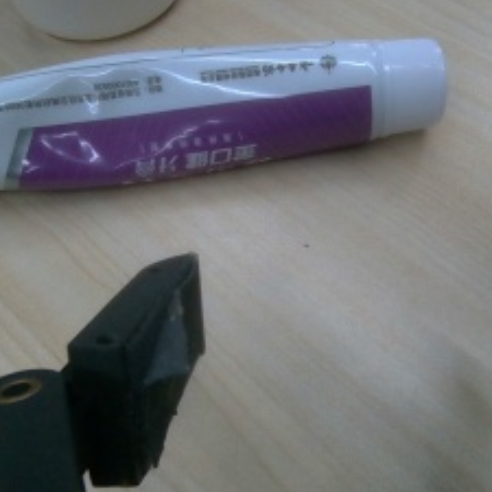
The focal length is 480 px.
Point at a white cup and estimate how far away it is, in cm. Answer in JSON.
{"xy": [75, 14], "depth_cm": 18.6}
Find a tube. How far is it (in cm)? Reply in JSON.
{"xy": [143, 116], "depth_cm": 14.0}
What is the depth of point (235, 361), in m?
0.131
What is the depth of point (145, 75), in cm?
13.8
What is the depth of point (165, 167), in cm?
14.7
